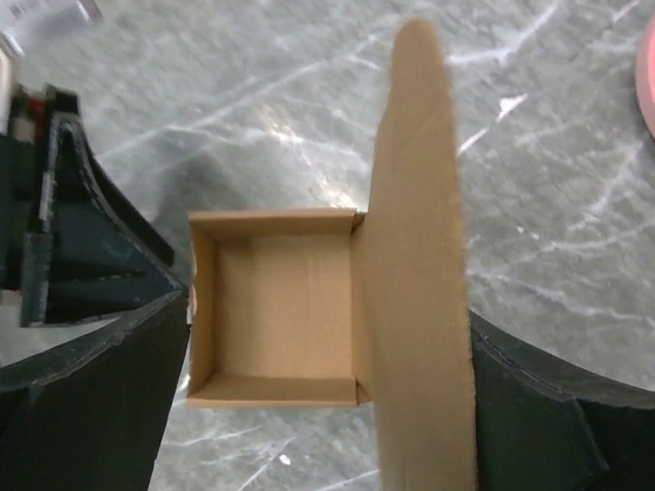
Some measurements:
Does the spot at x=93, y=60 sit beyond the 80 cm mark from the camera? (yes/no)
No
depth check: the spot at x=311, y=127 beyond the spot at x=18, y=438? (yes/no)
Yes
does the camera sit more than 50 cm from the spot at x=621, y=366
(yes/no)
No
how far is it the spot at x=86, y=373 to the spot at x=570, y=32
Looks like 37.7 cm.
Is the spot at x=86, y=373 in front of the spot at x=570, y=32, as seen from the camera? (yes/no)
Yes
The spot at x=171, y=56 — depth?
About 36.3 cm.
